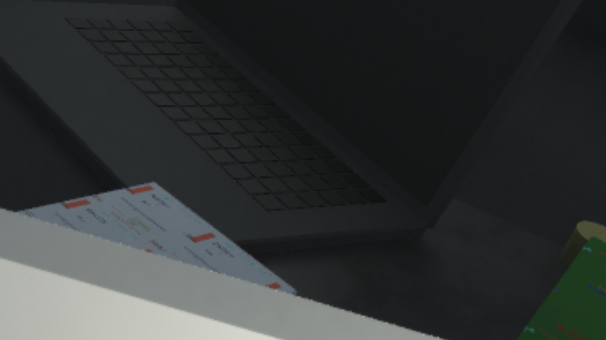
Question: Looking at this photo, is the spot at [98, 297] or the spot at [511, 214] farther from where the picture was taken? Return JSON.
Answer: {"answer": "spot at [511, 214]"}

Question: Depth reading at the spot at [344, 117] (mm)? Return JSON.
Answer: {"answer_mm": 1113}

Question: From where this photo was taken, how far away is the spot at [170, 153] (mm)? Return JSON.
Answer: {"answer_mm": 1010}

Question: Checking: how far is the spot at [566, 217] from my camera right now (mm)? Return JSON.
Answer: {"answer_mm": 1178}

Question: how far away is the spot at [226, 259] from the spot at [98, 297]
Give it in mm. Return JSON.
Answer: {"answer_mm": 507}

Question: What's the range from the camera to the spot at [579, 297] (mm)? Return JSON.
Answer: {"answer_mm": 983}

Question: How far away does the spot at [226, 259] sit from the point where this was shot (mm)? Return JSON.
Answer: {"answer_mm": 825}

Question: Can you measure the spot at [344, 117] to the spot at [566, 217] (mm)? Return JSON.
Answer: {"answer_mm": 200}

